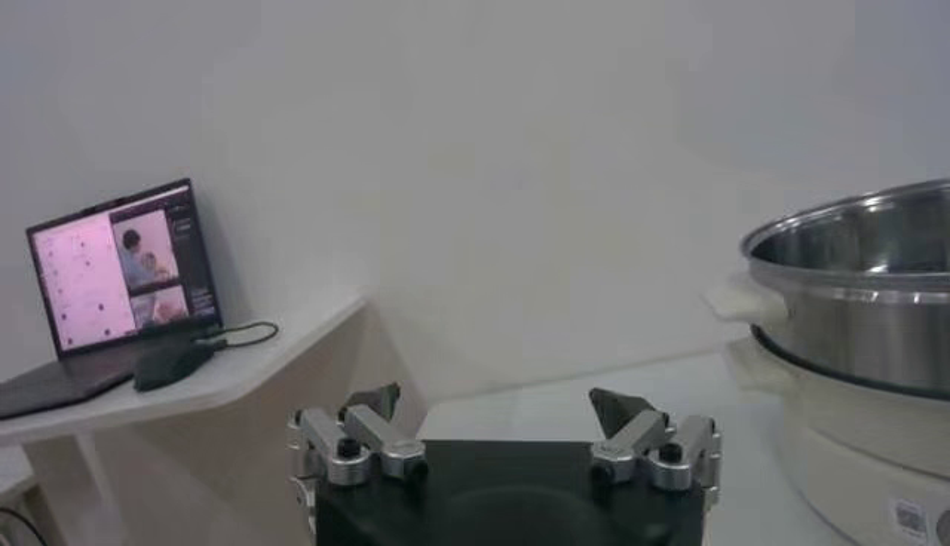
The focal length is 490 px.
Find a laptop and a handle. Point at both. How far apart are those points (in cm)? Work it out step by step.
Laptop: pixel (120, 257), depth ≈ 83.0 cm
Handle: pixel (739, 300), depth ≈ 36.4 cm
Gap in the image plane ≈ 81.0 cm
Depth gap = 83.0 − 36.4 = 46.6 cm
Straight-line distance = √(gap in the image plane² + depth gap²) = √(81.0² + 46.6²) = 93.4 cm
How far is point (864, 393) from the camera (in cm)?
29.8
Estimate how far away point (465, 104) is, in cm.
71.5
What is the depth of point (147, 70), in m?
0.80
